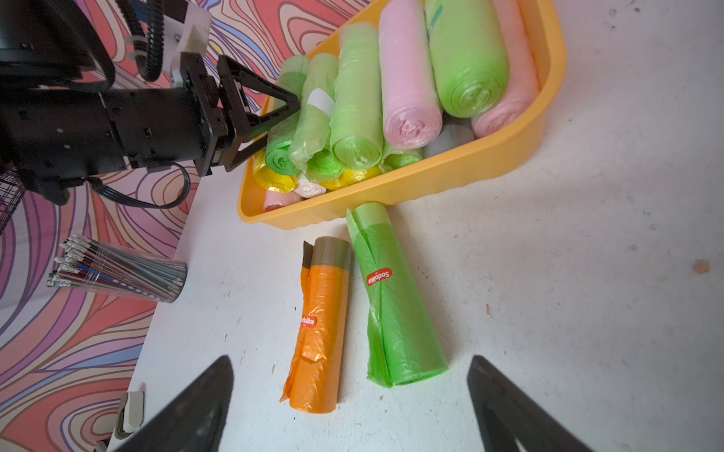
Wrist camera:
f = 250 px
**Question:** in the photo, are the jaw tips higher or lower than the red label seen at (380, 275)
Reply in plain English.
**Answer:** The jaw tips are lower in the photo.

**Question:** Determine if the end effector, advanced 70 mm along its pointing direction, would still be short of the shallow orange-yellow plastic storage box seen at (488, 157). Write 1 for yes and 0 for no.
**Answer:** 1

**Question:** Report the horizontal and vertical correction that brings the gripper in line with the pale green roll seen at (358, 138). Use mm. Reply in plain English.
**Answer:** 6 mm to the right and 53 mm up to line up with the pale green roll seen at (358, 138).

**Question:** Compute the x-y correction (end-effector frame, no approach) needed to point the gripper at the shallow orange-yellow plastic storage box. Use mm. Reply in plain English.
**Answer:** The offset is 96 mm to the right and 49 mm up.

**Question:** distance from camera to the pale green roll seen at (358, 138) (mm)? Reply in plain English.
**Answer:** The depth is 221 mm.

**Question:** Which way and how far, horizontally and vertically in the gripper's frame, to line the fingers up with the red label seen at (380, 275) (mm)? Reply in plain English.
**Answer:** To center the red label seen at (380, 275) on the tool axis, the gripper moves 25 mm to the right and 44 mm down.

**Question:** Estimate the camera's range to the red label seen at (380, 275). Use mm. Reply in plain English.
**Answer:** Approximately 215 mm.

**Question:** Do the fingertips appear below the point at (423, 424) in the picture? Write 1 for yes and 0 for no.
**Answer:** 0.

